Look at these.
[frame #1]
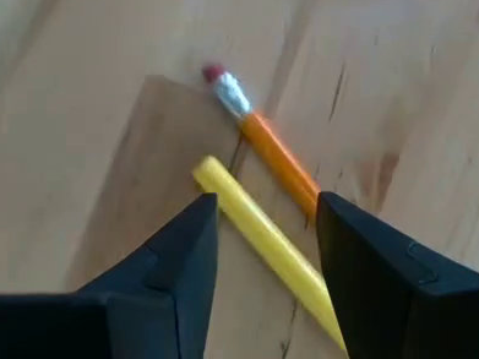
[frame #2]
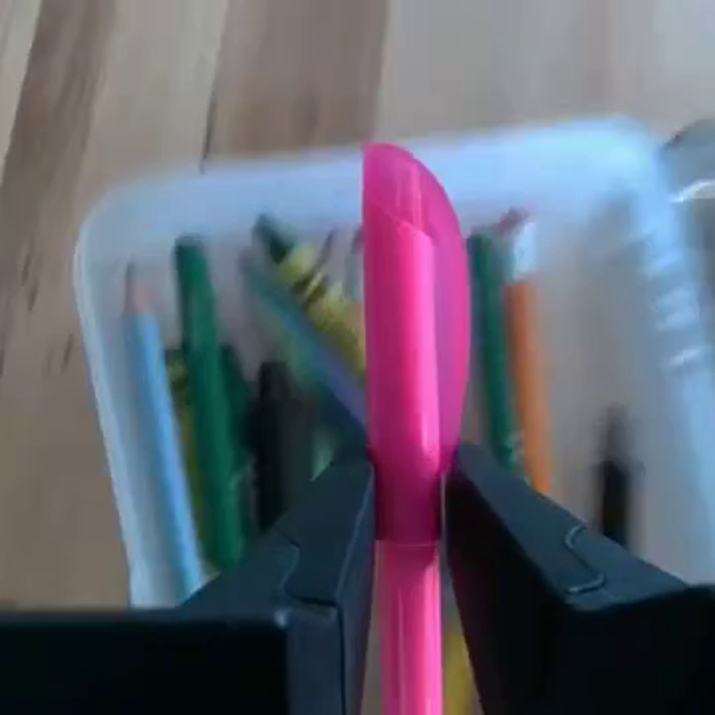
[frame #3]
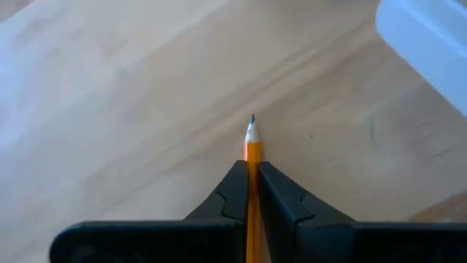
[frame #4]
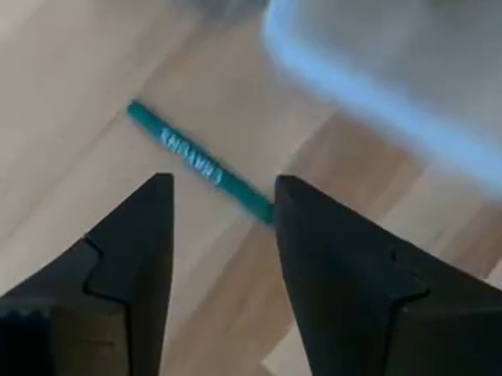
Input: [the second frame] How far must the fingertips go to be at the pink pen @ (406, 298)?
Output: 29mm
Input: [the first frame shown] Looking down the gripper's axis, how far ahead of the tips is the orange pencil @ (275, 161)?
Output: 20mm
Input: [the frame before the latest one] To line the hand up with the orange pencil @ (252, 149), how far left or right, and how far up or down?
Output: Left: 3mm; up: 17mm
